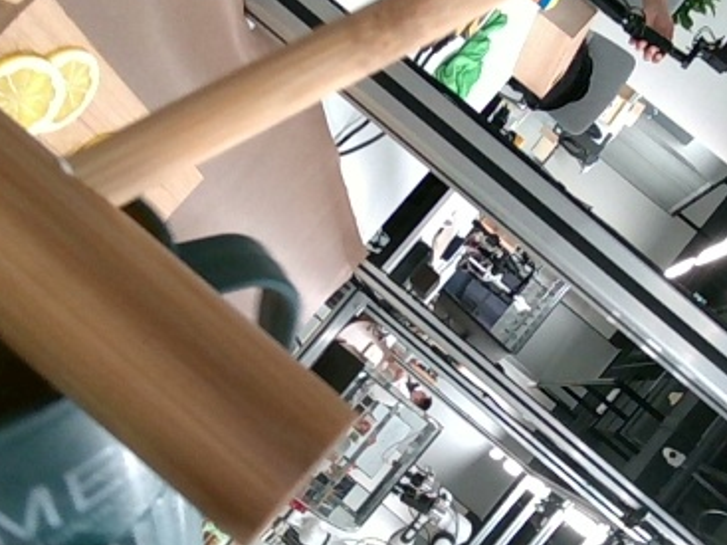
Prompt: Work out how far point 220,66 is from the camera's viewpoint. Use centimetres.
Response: 65.1 cm

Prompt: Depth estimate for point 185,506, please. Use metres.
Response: 0.152 m

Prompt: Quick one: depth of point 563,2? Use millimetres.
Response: 1555 mm

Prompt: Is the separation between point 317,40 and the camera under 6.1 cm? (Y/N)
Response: N

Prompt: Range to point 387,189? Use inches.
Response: 60.0 in

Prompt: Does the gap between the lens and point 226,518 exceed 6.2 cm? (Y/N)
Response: Y

